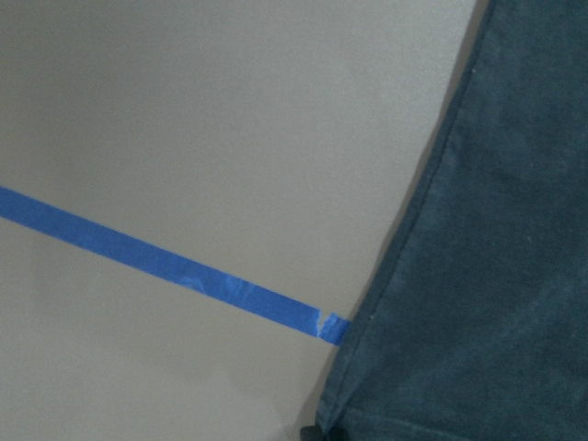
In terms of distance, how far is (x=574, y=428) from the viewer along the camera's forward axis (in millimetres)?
169

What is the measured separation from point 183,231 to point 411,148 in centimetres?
8.9

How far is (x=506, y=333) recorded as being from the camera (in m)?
0.163

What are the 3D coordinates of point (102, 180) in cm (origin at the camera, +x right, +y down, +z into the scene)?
(-6.8, -1.5, 15.1)

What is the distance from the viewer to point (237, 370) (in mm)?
158

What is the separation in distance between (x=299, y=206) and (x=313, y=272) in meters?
0.025

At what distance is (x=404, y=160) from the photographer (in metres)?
0.159

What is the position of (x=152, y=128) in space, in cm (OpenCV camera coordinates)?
(-5.1, -3.4, 15.2)

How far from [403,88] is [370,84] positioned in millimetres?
12

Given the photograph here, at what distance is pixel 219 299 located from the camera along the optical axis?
0.156 metres

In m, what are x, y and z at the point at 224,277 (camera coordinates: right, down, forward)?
(-0.025, 0.020, 0.156)

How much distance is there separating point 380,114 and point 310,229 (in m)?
0.050

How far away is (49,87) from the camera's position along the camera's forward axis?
149 mm

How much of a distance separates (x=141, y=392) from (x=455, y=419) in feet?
0.391

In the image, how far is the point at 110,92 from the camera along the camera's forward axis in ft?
0.493

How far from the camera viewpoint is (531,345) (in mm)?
165

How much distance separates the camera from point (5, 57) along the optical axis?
0.147m

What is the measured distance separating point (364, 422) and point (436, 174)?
0.320 ft
